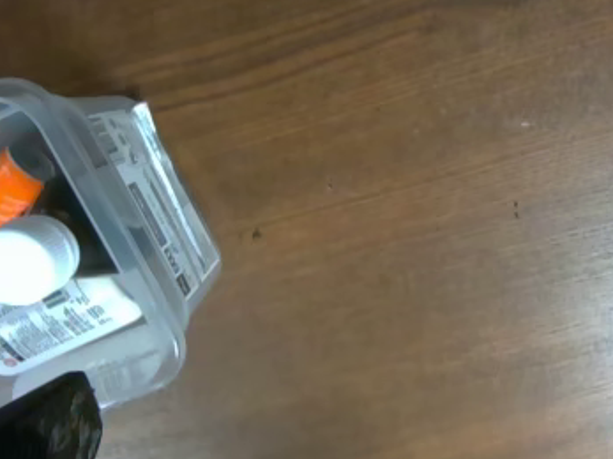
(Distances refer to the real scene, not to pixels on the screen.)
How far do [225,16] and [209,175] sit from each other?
0.08 m

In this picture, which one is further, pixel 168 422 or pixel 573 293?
pixel 168 422

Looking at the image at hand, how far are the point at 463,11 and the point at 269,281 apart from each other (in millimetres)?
179

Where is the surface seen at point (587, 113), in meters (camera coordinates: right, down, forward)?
(0.143, -0.059, 0.274)

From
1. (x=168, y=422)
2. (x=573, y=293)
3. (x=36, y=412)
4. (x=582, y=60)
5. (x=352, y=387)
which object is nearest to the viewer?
(x=36, y=412)

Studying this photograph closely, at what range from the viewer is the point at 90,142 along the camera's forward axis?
0.24 m

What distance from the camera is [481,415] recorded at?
1.100 feet

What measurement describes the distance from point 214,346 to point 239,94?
0.15 meters

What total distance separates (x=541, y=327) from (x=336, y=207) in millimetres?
134

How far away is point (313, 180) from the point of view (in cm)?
30.9

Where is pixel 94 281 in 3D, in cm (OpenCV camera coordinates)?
(-10.6, 2.6, 30.6)

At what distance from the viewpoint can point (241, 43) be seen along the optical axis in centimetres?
29.4

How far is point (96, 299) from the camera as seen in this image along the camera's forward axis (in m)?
0.31

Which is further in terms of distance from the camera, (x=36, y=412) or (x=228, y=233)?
(x=228, y=233)

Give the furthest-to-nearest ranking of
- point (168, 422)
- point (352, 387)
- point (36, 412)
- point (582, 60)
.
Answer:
point (168, 422) > point (352, 387) > point (582, 60) > point (36, 412)

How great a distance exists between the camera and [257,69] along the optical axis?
29.6 centimetres

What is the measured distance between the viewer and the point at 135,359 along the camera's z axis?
0.892 ft

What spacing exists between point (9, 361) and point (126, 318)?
0.07 meters

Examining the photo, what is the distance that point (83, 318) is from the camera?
0.32 metres

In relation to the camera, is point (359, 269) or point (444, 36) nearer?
point (444, 36)

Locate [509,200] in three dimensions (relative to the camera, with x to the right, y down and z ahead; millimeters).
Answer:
(108, -15, 295)

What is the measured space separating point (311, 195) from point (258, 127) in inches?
1.78

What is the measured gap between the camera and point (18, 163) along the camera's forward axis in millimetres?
307
